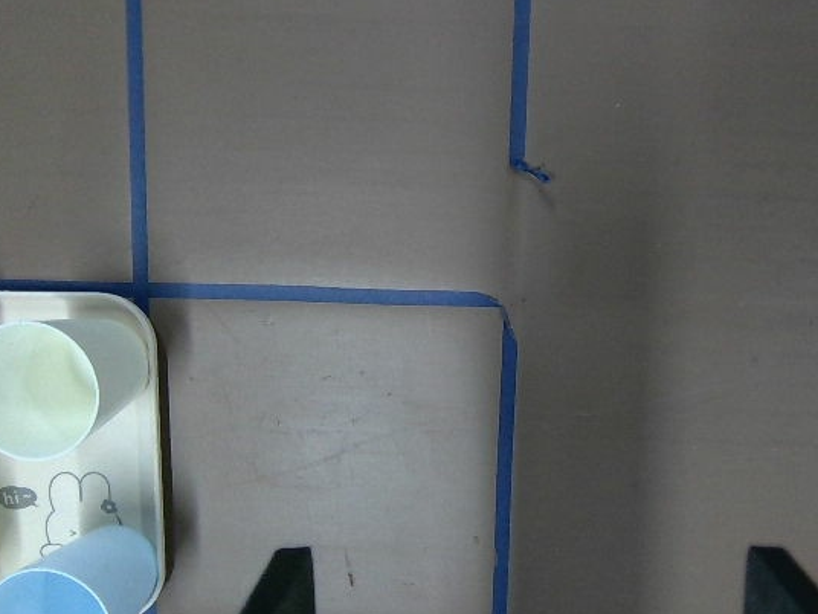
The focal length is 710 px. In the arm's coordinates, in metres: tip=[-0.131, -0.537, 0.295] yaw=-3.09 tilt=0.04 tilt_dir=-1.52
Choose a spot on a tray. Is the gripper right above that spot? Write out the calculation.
Tray: pixel (106, 483)
Where the gripper would land: (504, 359)
Gap right in the picture ≈ -0.271 m
Gap up in the picture ≈ -0.080 m
Picture right, in the arm's axes = (cos(yaw), sin(yaw)) = (cos(-3.09), sin(-3.09)) = (-0.999, -0.052)
Picture up, in the arm's axes = (-sin(yaw), cos(yaw)) = (0.052, -0.999)
Move = gap right × picture right + gap up × picture up = -0.271 × (-0.999, -0.052) + (-0.080) × (0.052, -0.999) = (0.267, 0.094) m
Target = tip + move = (-0.131, -0.537) + (0.267, 0.094) = (0.136, -0.443) m
Distance to move = √(0.267² + 0.094²) = 0.283 m
Lined up (within 0.02 m)? 0.283 ≥ 0.02, so no
